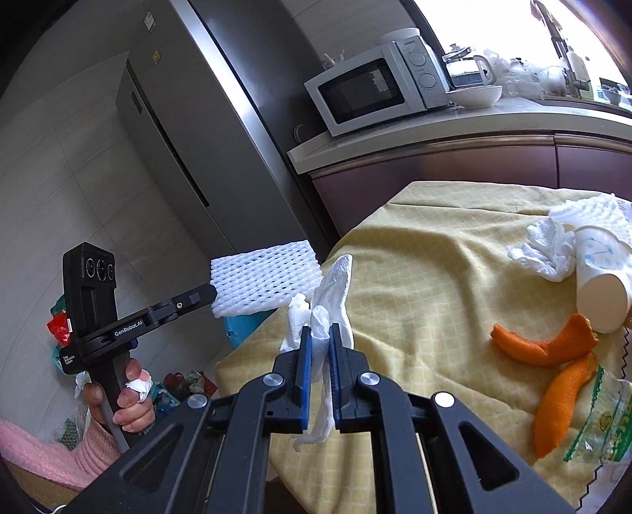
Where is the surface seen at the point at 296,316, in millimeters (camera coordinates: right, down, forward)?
(-12, 25, 137)

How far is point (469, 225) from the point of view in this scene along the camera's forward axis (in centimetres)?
25.0

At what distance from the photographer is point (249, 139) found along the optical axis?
623 millimetres

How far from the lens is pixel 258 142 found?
641 millimetres

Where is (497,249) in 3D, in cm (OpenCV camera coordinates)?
(18.2, -2.4, 19.6)

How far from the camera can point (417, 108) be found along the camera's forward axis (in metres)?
0.555

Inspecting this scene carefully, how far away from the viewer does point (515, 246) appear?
0.190 meters

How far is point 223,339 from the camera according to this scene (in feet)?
5.124

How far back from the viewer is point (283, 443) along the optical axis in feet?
0.519

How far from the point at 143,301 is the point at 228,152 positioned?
102.5 centimetres

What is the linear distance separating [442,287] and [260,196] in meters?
0.711

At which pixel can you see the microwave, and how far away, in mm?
(375, 87), 579 mm

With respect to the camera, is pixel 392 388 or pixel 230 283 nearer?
pixel 392 388

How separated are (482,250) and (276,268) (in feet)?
0.689

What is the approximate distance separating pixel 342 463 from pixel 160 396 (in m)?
1.384

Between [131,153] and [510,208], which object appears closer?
[510,208]

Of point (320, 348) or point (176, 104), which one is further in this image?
point (176, 104)

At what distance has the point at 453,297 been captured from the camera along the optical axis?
192 mm
